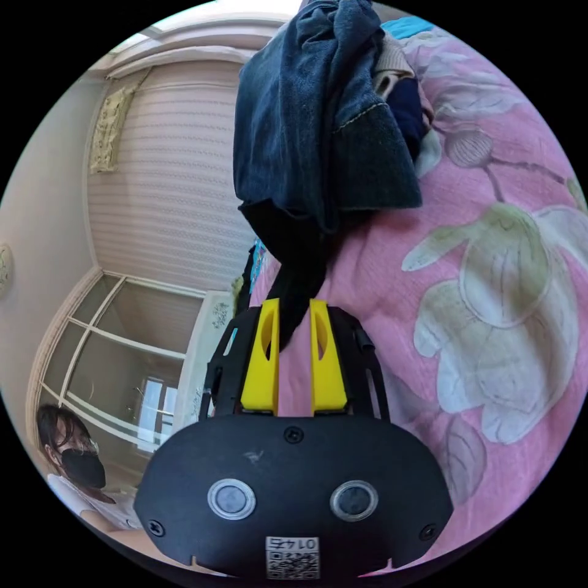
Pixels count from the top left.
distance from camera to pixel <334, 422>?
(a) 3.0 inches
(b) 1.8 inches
(b)
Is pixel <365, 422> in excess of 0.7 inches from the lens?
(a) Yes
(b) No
(a)
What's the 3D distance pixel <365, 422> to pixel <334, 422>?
0.4 inches
